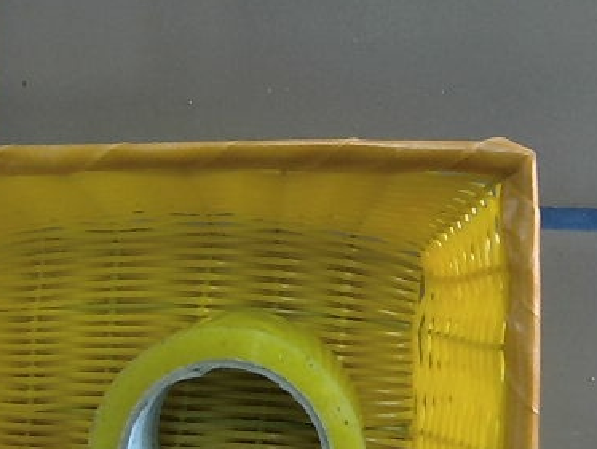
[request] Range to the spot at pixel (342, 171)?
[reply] Seen from the camera, the spot at pixel (342, 171) lies at a depth of 11.0 inches.
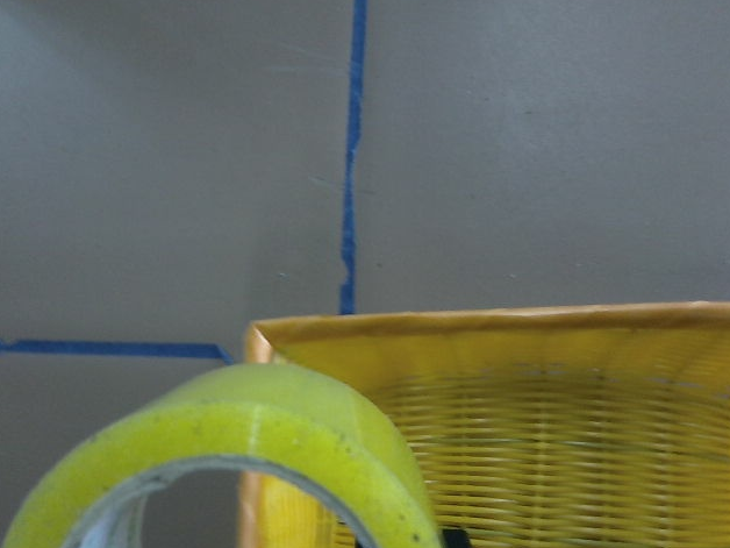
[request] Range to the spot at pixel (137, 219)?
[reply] Seen from the camera, the spot at pixel (137, 219) lies at a depth of 15.8 inches.
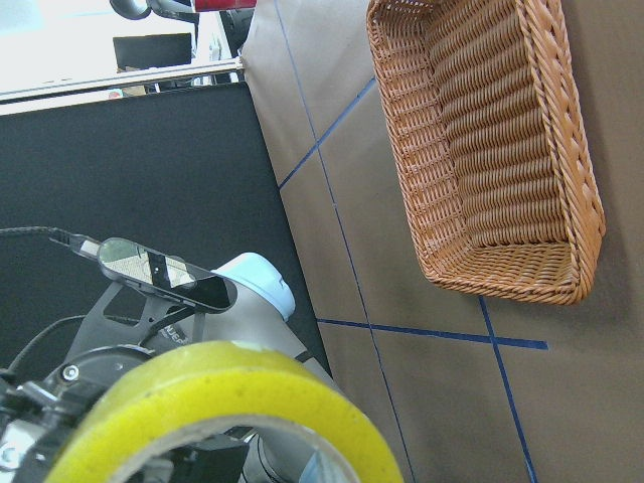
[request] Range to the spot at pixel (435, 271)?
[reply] Seen from the camera, the spot at pixel (435, 271) lies at a depth of 22.0 inches.
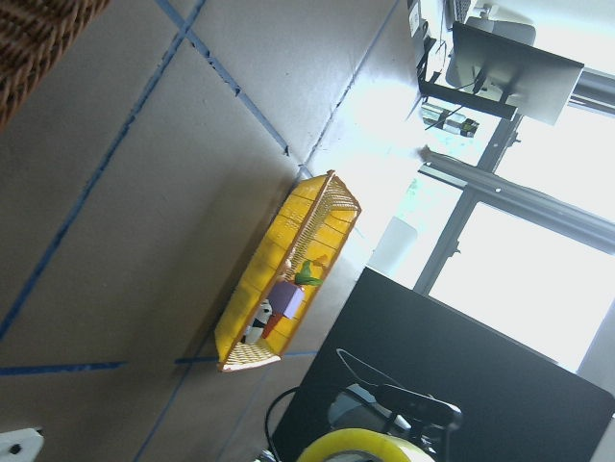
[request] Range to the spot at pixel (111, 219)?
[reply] Seen from the camera, the spot at pixel (111, 219) lies at a depth of 19.2 inches.
